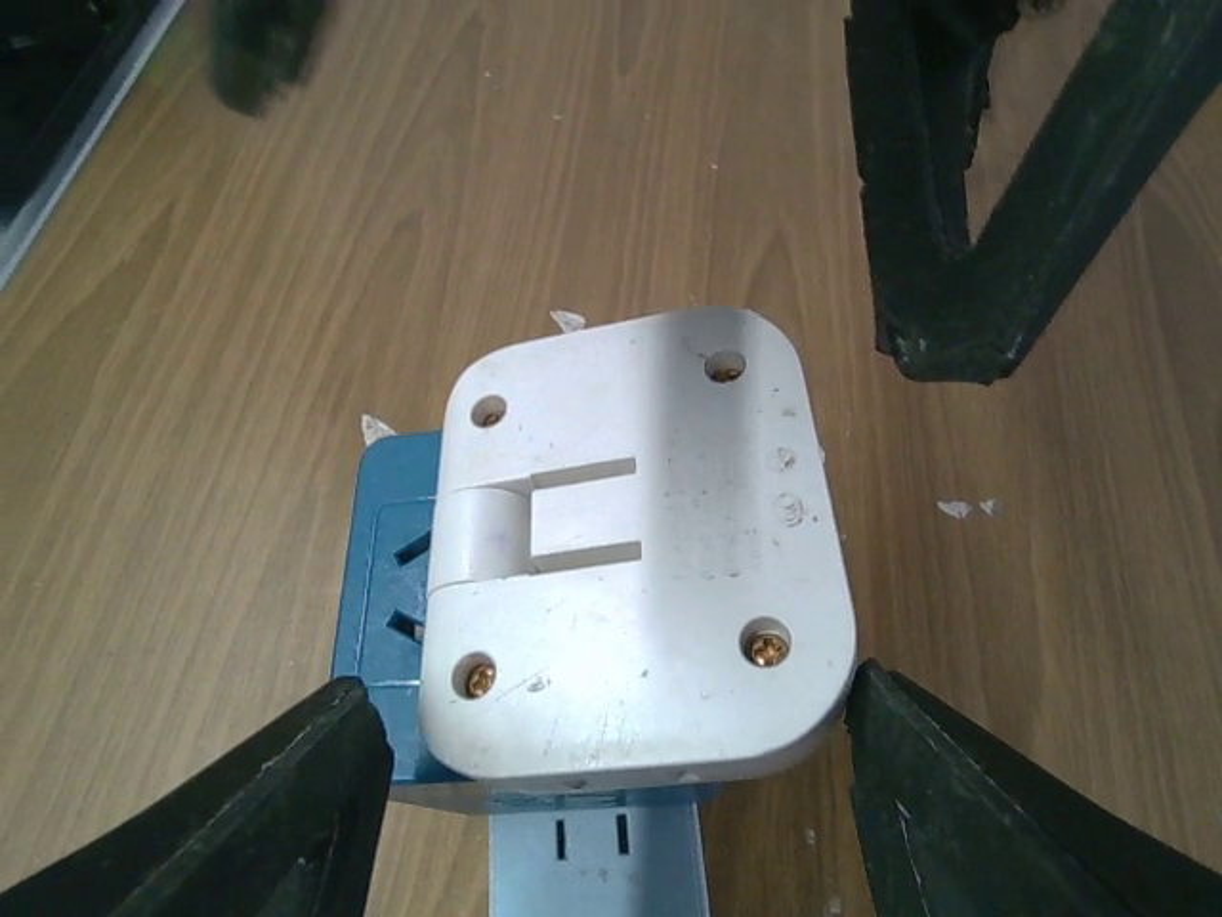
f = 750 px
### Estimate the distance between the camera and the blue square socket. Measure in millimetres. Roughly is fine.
approximately 114 millimetres

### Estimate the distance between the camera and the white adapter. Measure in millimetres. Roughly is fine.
approximately 90 millimetres

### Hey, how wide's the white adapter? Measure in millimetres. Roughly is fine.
approximately 53 millimetres

